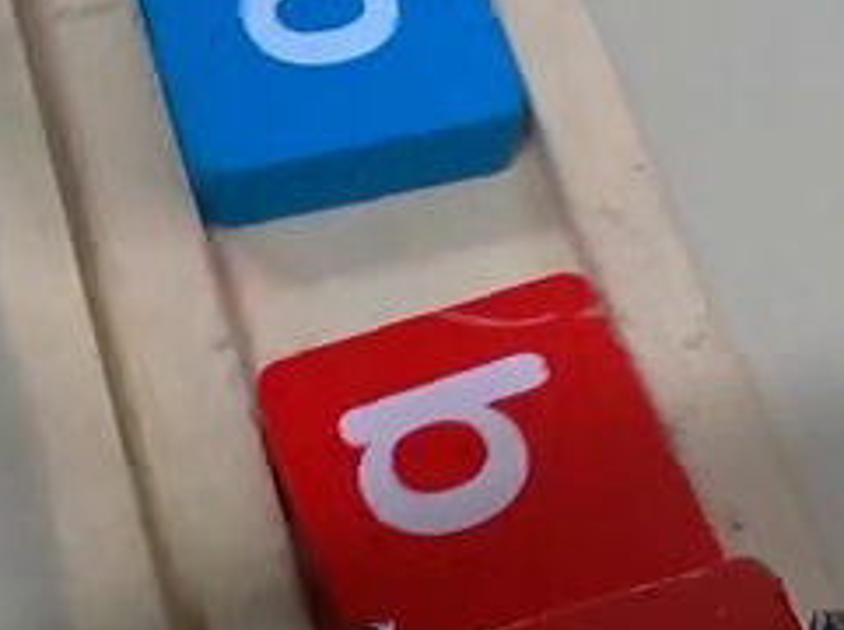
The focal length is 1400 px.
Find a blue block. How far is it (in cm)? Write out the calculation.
Position in the image: (337, 68)
Edge pixels: (162, 74), (490, 2)
Span in the image = sqrt((490 - 162)^2 + (74 - 2)^2) = 336 px
True span: about 3.1 cm
Distance from the camera = focal length * true span / span in the image = 1400 * 3.1 / 336 = 12.9 cm
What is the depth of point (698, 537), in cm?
11.1
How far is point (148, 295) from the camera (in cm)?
12.3
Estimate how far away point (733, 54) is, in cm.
14.0
